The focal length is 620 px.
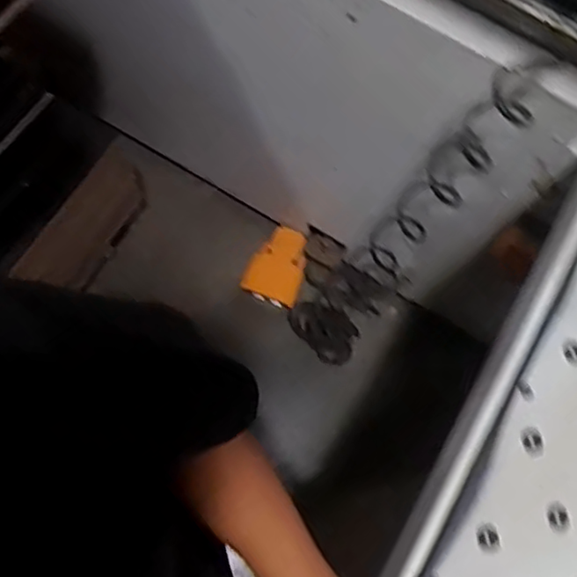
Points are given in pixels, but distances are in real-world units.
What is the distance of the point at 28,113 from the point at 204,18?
37.9cm

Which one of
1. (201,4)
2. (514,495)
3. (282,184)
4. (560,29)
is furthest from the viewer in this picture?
(282,184)

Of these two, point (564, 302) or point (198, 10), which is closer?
point (564, 302)

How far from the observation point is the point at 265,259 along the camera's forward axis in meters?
1.457

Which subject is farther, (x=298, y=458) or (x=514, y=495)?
(x=298, y=458)

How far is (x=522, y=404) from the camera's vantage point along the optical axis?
59.6cm

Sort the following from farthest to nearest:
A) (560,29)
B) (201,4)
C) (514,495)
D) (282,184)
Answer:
(282,184)
(201,4)
(560,29)
(514,495)

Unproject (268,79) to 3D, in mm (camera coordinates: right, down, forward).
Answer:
(-38, -403, 1203)

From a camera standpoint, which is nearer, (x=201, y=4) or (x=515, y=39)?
(x=515, y=39)

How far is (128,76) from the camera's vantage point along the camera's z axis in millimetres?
1186

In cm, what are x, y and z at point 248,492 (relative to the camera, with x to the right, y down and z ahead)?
(-3.1, 15.6, 47.5)

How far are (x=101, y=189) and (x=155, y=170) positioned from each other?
0.902 feet

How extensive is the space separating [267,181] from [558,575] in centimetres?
105.1

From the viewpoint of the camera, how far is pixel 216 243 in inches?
66.39

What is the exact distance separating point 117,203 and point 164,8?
40.9 centimetres

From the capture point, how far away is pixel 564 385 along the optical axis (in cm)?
60.5

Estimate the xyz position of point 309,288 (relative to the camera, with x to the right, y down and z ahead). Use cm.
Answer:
(5.1, 0.1, 155.0)

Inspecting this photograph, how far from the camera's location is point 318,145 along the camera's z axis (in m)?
1.285

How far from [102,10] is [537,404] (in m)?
0.884

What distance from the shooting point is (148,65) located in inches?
46.33

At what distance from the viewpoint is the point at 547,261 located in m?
0.654

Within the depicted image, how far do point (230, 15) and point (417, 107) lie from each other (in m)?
0.357

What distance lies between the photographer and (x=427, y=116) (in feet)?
3.577
